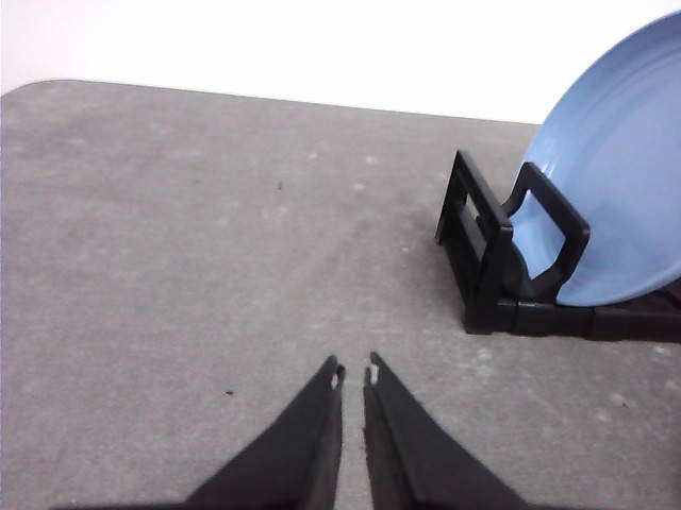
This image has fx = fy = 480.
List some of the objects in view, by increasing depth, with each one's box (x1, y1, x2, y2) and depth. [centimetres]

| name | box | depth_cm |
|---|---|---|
| black dish rack | [436, 151, 681, 342] | 30.1 |
| blue plate | [511, 12, 681, 306] | 35.7 |

